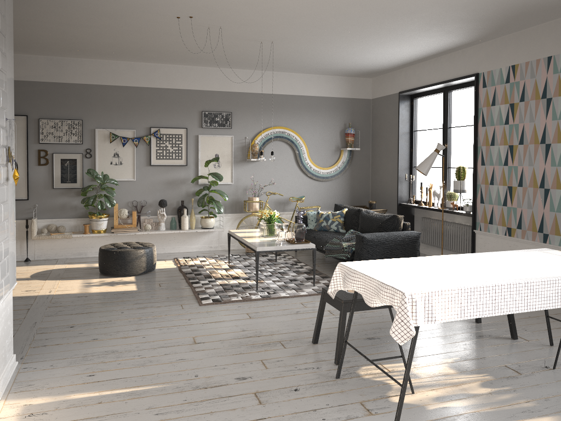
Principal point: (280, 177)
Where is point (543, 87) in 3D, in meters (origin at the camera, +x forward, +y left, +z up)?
(5.31, -2.88, 0.99)

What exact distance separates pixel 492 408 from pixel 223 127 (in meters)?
5.96

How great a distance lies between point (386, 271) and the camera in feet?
10.1

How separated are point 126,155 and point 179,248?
170 cm

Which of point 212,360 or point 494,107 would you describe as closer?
point 212,360

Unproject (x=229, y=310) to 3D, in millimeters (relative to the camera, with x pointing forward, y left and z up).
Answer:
(4786, 500, -1314)

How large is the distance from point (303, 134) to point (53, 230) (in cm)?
425

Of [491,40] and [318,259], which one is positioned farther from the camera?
[318,259]

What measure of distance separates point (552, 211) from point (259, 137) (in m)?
4.54

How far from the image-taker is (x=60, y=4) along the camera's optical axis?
4.75m

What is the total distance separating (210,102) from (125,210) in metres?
2.19

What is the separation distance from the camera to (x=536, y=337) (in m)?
4.09

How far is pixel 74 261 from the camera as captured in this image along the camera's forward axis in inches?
276

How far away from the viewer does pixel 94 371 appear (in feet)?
11.1

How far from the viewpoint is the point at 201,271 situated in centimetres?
637

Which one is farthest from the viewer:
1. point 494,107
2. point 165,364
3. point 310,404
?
point 494,107

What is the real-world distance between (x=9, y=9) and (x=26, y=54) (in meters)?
4.23

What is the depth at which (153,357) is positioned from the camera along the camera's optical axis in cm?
363

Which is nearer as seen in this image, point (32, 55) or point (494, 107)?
point (494, 107)

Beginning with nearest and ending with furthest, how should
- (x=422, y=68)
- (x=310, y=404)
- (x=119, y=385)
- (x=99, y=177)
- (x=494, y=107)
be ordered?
1. (x=310, y=404)
2. (x=119, y=385)
3. (x=494, y=107)
4. (x=99, y=177)
5. (x=422, y=68)

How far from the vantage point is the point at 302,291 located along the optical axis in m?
5.44

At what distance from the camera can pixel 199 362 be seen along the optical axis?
140 inches

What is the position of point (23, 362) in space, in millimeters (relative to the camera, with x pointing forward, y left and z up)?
(3524, 1870, -1346)
